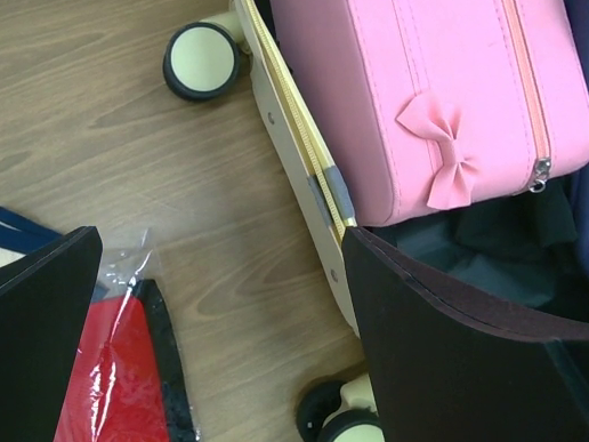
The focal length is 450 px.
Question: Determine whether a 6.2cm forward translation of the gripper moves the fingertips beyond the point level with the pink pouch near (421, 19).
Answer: no

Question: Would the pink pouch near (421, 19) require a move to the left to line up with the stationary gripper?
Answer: yes

